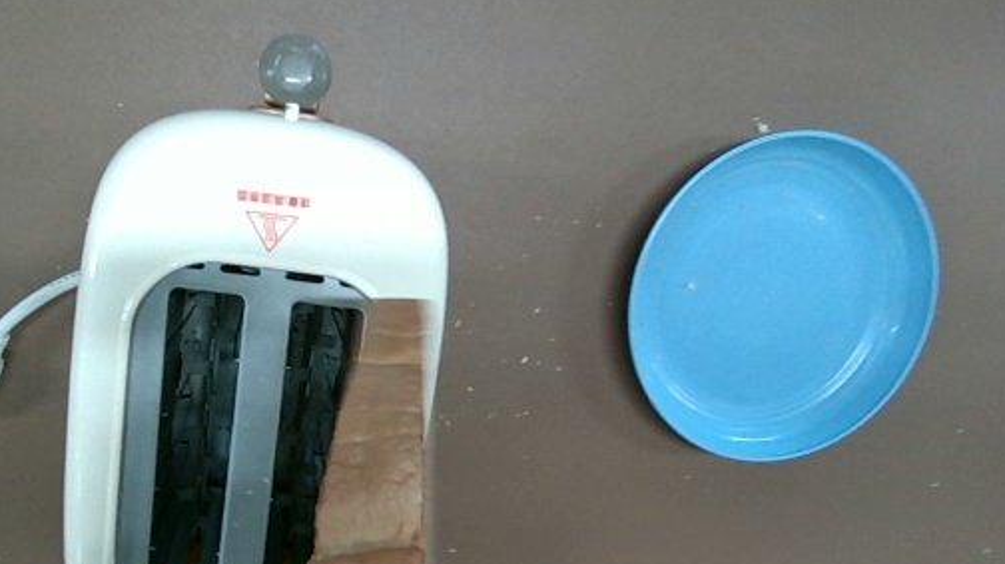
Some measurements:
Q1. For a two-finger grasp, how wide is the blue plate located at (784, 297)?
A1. 19.6 cm

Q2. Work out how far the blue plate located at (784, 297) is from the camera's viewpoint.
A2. 47.2 cm

